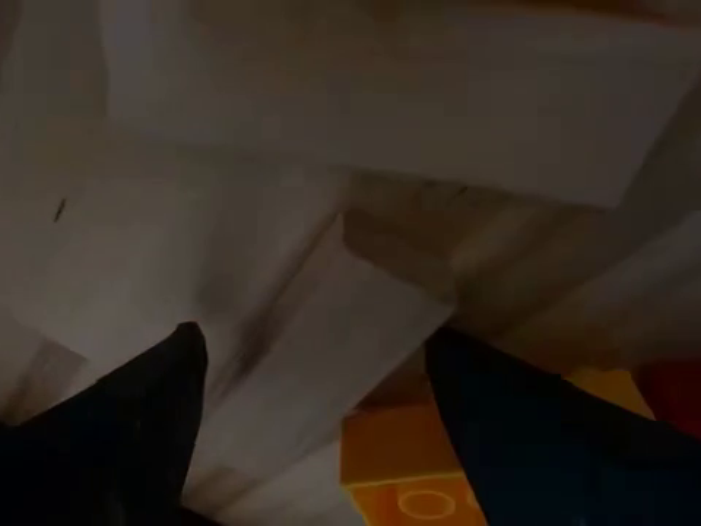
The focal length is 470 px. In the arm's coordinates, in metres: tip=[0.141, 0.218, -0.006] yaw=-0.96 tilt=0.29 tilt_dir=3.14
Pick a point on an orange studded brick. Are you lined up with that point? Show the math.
Orange studded brick: pixel (412, 468)
Spot straight below the gripper: (327, 349)
Offset right in the image: about 0.021 m
Offset up in the image: about -0.020 m
Image right, in the arm's axes = (cos(yaw), sin(yaw)) = (cos(-0.96), sin(-0.96)) = (0.574, -0.819)
Image up, in the arm's axes = (-sin(yaw), cos(yaw)) = (0.819, 0.574)
Move = offset right * image right + offset up * image up = 0.021 * (0.574, -0.819) + (-0.020) * (0.819, 0.574) = (-0.004, -0.029) m
Goal = tip + move = (0.141, 0.218) + (-0.004, -0.029) = (0.137, 0.189) m
Distance to move = sqrt((-0.004)^2 + (-0.029)^2) = 0.029 m
Lined up (within 0.02 m)? 0.029 >= 0.02, so no
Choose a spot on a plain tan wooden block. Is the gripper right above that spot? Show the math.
Plain tan wooden block: pixel (316, 351)
Spot straight below the gripper: (327, 349)
Offset right in the image: about -0.003 m
Offset up in the image: about 0.000 m
Image right, in the arm's axes = (cos(yaw), sin(yaw)) = (cos(-0.96), sin(-0.96)) = (0.574, -0.819)
Image up, in the arm's axes = (-sin(yaw), cos(yaw)) = (0.819, 0.574)
Move = offset right * image right + offset up * image up = -0.003 * (0.574, -0.819) + 0.000 * (0.819, 0.574) = (-0.002, 0.002) m
Goal = tip + move = (0.141, 0.218) + (-0.002, 0.002) = (0.139, 0.220) m
Distance to move = sqrt((-0.002)^2 + 0.002^2) = 0.003 m
Lined up (within 0.02 m)? 0.003 < 0.02, so yes
